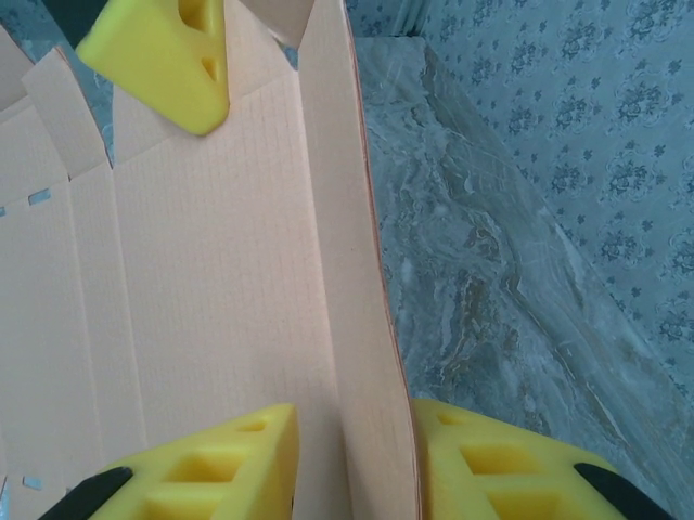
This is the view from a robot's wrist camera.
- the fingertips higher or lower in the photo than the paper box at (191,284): lower
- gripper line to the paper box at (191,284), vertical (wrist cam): 6 millimetres up
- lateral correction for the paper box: left
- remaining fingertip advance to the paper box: 52 millimetres
